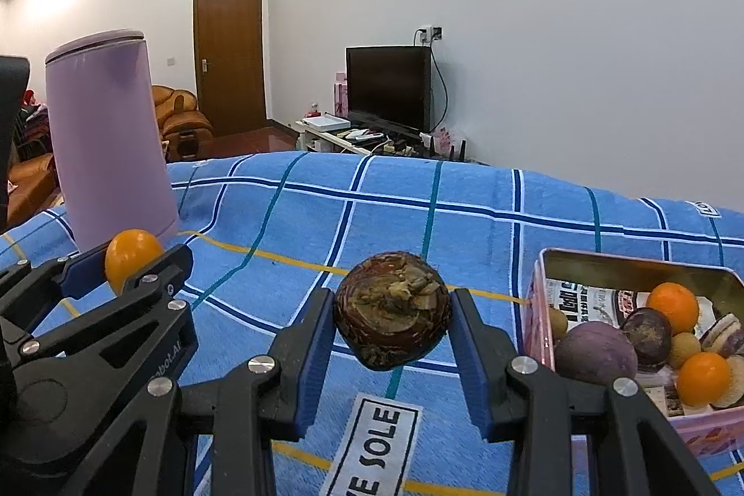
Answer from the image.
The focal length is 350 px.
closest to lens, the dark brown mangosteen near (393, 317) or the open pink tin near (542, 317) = dark brown mangosteen
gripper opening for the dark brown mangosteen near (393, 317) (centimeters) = 3.8
